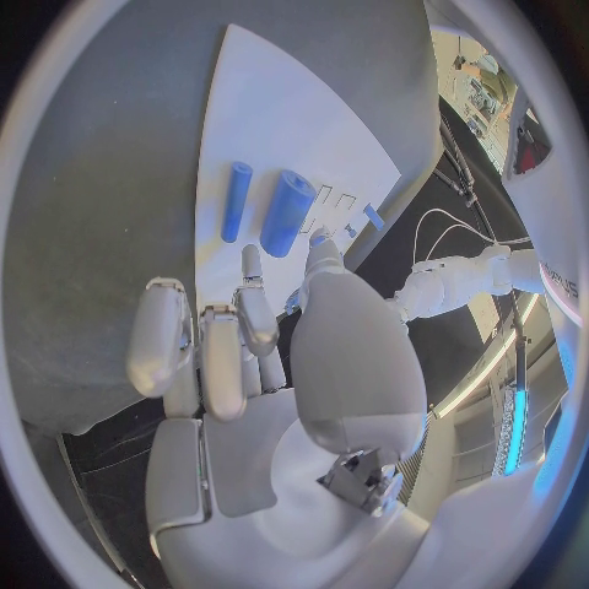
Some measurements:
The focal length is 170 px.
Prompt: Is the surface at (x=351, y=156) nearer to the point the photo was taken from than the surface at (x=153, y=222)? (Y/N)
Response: N

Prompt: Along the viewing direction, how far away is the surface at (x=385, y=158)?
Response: Its depth is about 20.2 centimeters.

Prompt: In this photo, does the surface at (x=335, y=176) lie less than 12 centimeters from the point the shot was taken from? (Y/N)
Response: N

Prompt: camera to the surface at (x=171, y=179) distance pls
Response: I'd say 7.8 centimeters.

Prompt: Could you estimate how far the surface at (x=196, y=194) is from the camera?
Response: About 9.4 centimeters.

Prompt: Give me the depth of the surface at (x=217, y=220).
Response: Approximately 12.0 centimeters.

